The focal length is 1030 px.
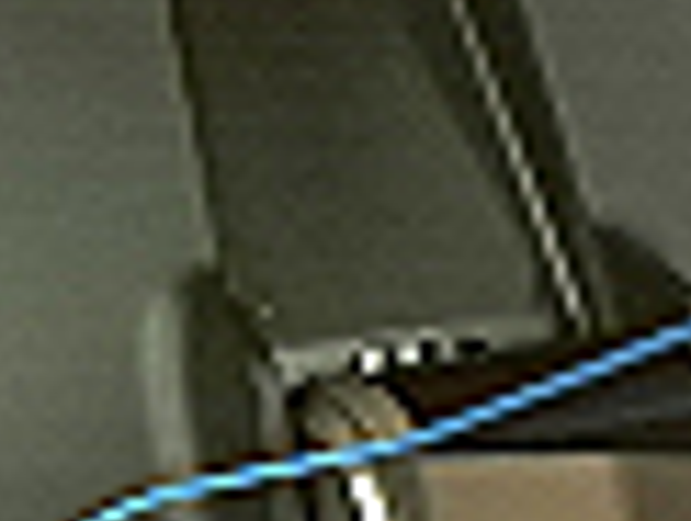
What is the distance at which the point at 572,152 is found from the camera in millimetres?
537

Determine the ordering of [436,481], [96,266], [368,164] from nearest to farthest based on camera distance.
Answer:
[436,481], [96,266], [368,164]

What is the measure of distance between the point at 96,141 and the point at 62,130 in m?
0.01

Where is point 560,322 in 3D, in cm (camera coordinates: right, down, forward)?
(10.3, 3.0, 53.4)

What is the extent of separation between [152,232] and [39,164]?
0.06 metres

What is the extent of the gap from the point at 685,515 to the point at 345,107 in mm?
295

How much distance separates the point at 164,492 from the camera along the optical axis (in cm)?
38.6

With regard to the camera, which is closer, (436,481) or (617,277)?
(436,481)

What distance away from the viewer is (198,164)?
447mm

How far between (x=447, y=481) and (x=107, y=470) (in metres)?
0.14

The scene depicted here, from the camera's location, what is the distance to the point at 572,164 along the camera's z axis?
0.54m

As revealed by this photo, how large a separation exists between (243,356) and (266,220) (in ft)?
0.35

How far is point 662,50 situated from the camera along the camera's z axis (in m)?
0.57

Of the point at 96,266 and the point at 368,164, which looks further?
the point at 368,164

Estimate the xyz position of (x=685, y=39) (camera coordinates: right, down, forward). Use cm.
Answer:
(17.9, -12.0, 58.2)

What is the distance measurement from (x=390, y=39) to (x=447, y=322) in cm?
15.3

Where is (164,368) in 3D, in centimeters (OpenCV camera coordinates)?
(-7.4, 4.4, 41.5)

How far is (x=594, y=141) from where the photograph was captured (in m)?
0.54

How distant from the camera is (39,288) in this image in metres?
0.41

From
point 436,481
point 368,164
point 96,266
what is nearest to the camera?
point 436,481

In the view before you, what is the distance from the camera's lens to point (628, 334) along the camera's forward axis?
49.0 centimetres

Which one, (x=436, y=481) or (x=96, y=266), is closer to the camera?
(x=436, y=481)

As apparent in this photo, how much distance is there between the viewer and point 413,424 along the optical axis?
36.2cm
